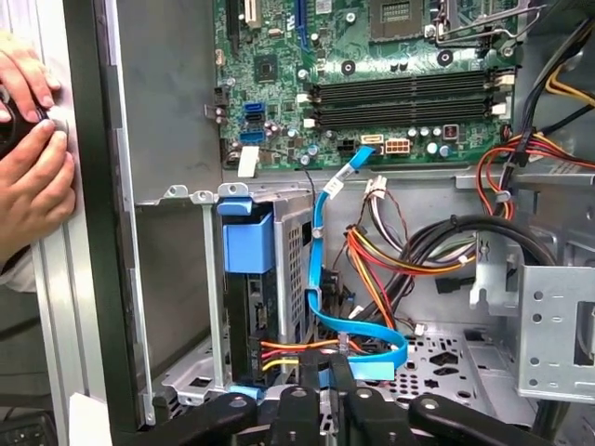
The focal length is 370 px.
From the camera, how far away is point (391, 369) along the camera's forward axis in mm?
159

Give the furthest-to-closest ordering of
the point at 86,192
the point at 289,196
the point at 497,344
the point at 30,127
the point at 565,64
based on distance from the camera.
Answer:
the point at 30,127, the point at 497,344, the point at 565,64, the point at 289,196, the point at 86,192

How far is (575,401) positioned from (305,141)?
248 mm

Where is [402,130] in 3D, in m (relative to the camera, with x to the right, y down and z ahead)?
(0.085, -0.079, 0.297)

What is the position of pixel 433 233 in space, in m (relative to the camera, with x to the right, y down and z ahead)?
(0.100, 0.004, 0.269)

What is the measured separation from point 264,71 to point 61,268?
33.5cm

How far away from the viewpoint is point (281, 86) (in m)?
0.318

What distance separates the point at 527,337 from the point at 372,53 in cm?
23.6

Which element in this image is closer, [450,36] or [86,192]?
[86,192]

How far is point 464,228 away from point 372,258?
6.8 centimetres

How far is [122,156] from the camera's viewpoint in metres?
0.195

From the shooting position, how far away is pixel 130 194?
0.646ft

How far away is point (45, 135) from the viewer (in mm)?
378

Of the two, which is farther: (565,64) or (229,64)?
(229,64)

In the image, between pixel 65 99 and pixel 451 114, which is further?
pixel 65 99

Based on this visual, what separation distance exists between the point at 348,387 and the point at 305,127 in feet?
0.789

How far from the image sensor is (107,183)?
0.192 meters

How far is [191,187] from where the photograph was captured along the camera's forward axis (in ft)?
0.999

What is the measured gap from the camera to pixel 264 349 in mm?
201

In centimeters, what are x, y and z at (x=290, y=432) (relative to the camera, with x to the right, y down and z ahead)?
(-0.2, 4.9, 8.8)

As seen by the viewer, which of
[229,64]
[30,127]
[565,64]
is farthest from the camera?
[30,127]

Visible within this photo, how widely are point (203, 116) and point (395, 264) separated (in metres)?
0.202

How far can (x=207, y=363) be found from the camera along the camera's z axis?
249 mm
